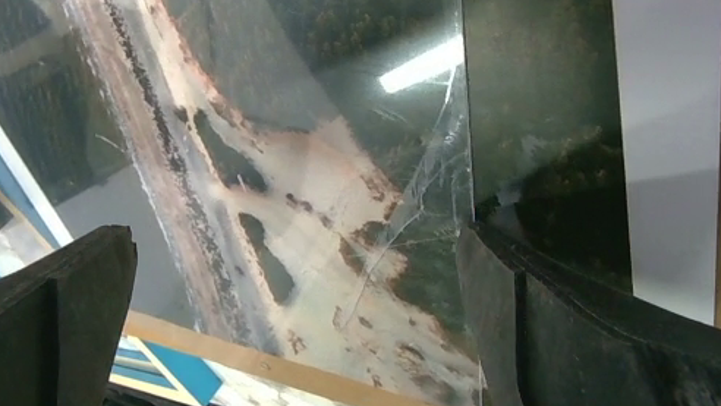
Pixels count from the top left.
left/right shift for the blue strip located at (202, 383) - left by 68 millimetres
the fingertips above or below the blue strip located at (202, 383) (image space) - above
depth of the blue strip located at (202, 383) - 369 millimetres
